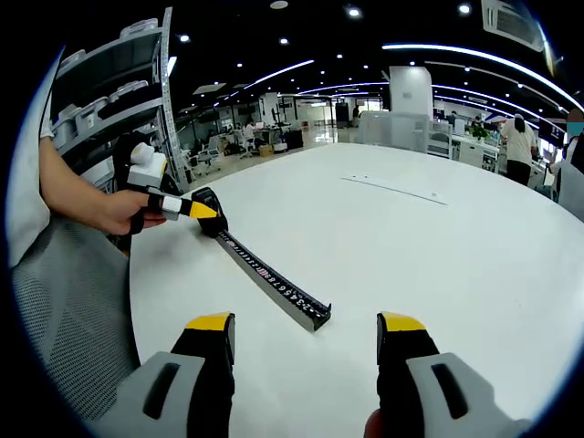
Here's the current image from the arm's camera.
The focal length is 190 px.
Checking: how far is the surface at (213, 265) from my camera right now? about 274 millimeters
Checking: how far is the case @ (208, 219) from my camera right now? about 326 millimeters
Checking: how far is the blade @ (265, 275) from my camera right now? about 233 millimeters
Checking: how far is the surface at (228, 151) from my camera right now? about 5000 millimeters
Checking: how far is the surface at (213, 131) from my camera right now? about 5123 millimeters
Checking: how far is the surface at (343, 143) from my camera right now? about 1105 millimeters
